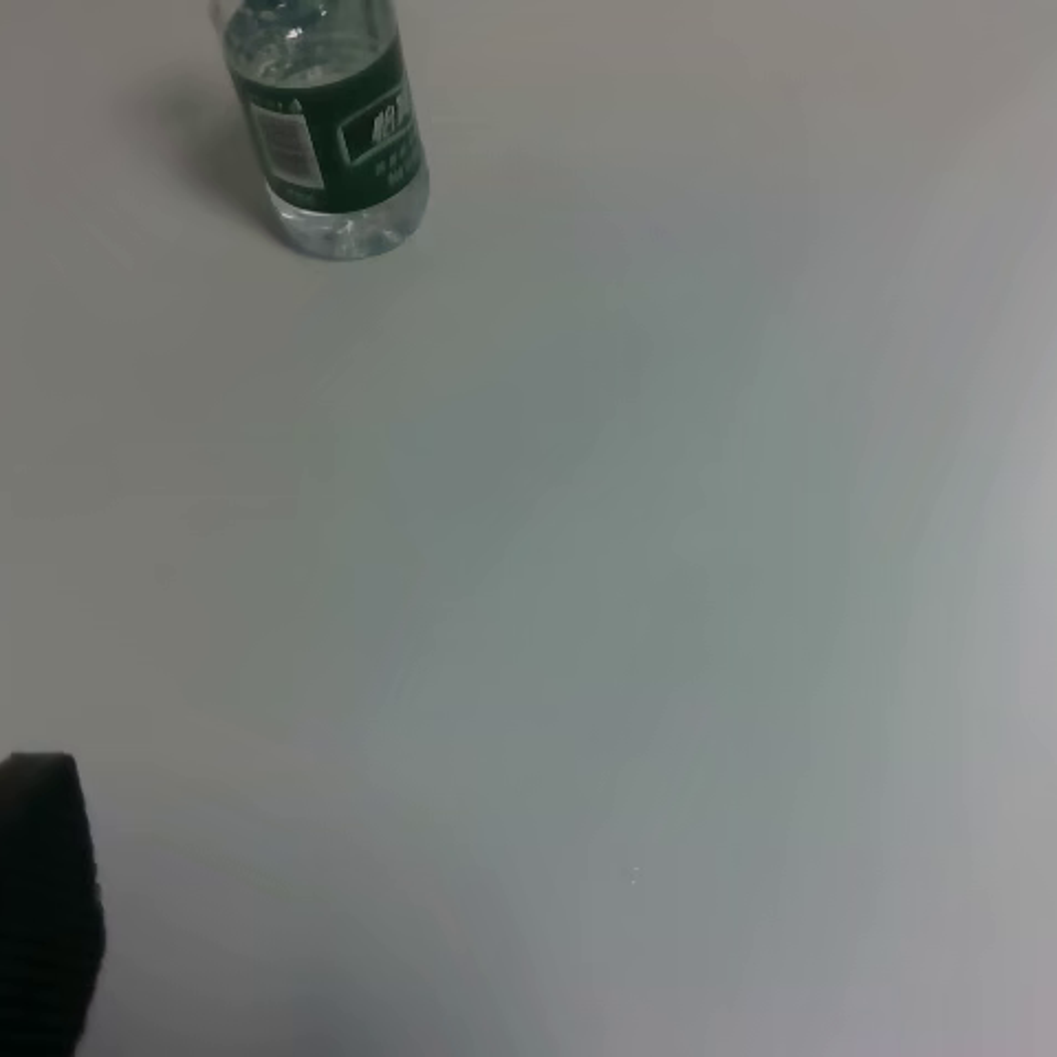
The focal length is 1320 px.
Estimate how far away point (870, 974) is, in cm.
32.4
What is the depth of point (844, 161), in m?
0.50
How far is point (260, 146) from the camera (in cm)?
46.2
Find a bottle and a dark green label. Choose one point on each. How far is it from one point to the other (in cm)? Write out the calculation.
Bottle: at (318, 64), depth ≈ 42.8 cm
Dark green label: at (338, 144), depth ≈ 44.9 cm
Offset in the image plane ≈ 1.9 cm
Depth offset = 44.9 - 42.8 = 2.1 cm
Straight-line distance = sqrt(offset in the image plane^2 + depth offset^2) = sqrt(1.9^2 + 2.1^2) = 2.8 cm
